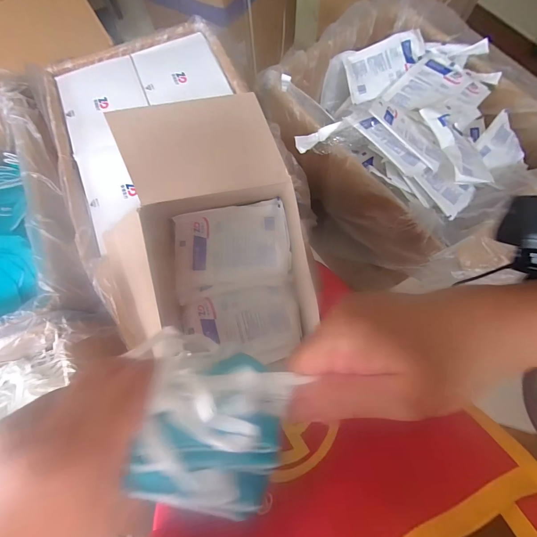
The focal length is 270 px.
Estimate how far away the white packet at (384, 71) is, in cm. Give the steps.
Opposite edges: (347, 83), (424, 48)
True size ≈ 21.1 cm
Apparent size = √((424 − 347)² + (83 − 48)²) = 85 px
Depth = focal length × true size ÷ apparent size = 270 × 21.1 ÷ 85 = 67.0 cm
